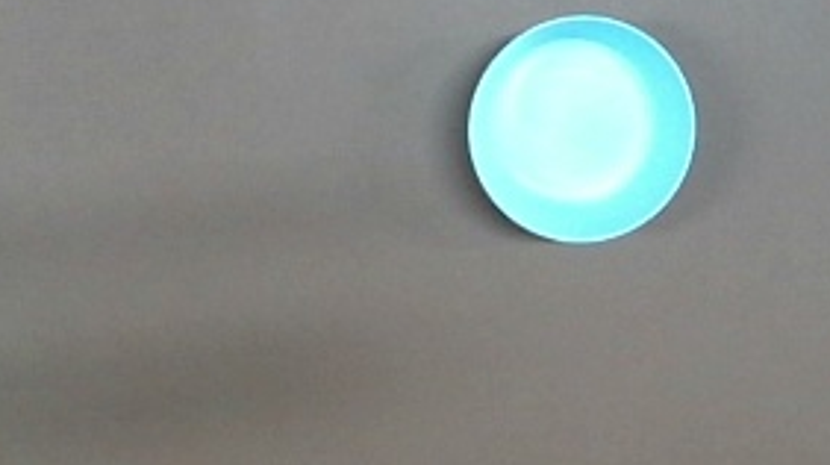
Operator: Would you mind estimating how wide the blue bowl at (x=584, y=104) is? Answer in metres.
Robot: 0.121
